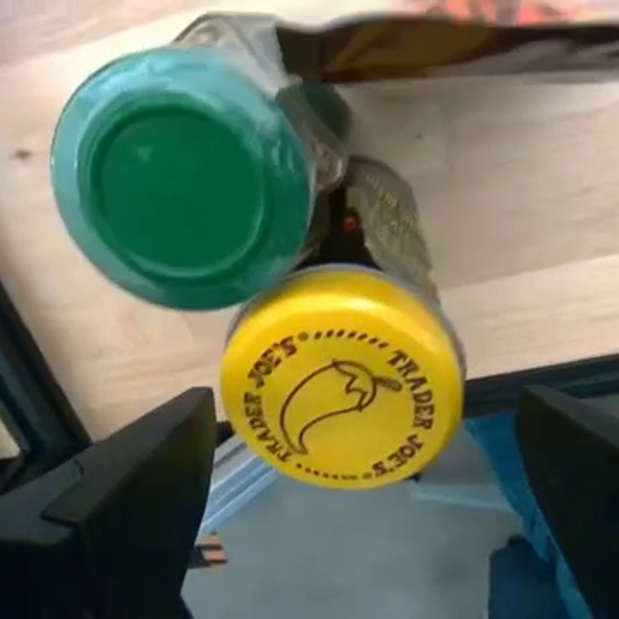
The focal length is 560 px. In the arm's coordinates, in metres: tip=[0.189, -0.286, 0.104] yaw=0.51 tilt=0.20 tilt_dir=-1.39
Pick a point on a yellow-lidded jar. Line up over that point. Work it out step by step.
Yellow-lidded jar: at (341, 379)
Going straight down, the gripper lands at: (358, 412)
Offset right in the image: about -0.003 m
Offset up in the image: about 0.011 m
Image right, in the arm's axes = (cos(yaw), sin(yaw)) = (cos(0.51), sin(0.51)) = (0.873, 0.488)
Image up, in the arm's axes = (-sin(yaw), cos(yaw)) = (-0.488, 0.873)
Move = offset right * image right + offset up * image up = -0.003 * (0.873, 0.488) + 0.011 * (-0.488, 0.873) = (-0.008, 0.008) m
Goal = tip + move = (0.189, -0.286) + (-0.008, 0.008) = (0.181, -0.278) m
Length of the move = sqrt((-0.008)^2 + 0.008^2) = 0.011 m
Lined up before the move (within 0.02 m)? 0.011 < 0.02, so yes
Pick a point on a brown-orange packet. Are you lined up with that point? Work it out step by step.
Brown-orange packet: at (509, 35)
Going straight down, the gripper lands at: (358, 412)
Offset right in the image: about 0.046 m
Offset up in the image: about 0.060 m
Image right, in the arm's axes = (cos(yaw), sin(yaw)) = (cos(0.51), sin(0.51)) = (0.873, 0.488)
Image up, in the arm's axes = (-sin(yaw), cos(yaw)) = (-0.488, 0.873)
Move = offset right * image right + offset up * image up = 0.046 * (0.873, 0.488) + 0.060 * (-0.488, 0.873) = (0.011, 0.075) m
Goal = tip + move = (0.189, -0.286) + (0.011, 0.075) = (0.200, -0.211) m
Length of the move = sqrt(0.011^2 + 0.075^2) = 0.076 m
Lined up (within 0.02 m)? 0.076 >= 0.02, so no
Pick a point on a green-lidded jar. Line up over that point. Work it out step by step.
Green-lidded jar: at (184, 177)
Going straight down, the gripper lands at: (358, 412)
Offset right in the image: about -0.030 m
Offset up in the image: about 0.045 m
Image right, in the arm's axes = (cos(yaw), sin(yaw)) = (cos(0.51), sin(0.51)) = (0.873, 0.488)
Image up, in the arm's axes = (-sin(yaw), cos(yaw)) = (-0.488, 0.873)
Move = offset right * image right + offset up * image up = -0.030 * (0.873, 0.488) + 0.045 * (-0.488, 0.873) = (-0.048, 0.025) m
Goal = tip + move = (0.189, -0.286) + (-0.048, 0.025) = (0.141, -0.261) m
Length of the move = sqrt((-0.048)^2 + 0.025^2) = 0.054 m
Lined up before the move (within 0.02 m)? 0.054 >= 0.02, so no
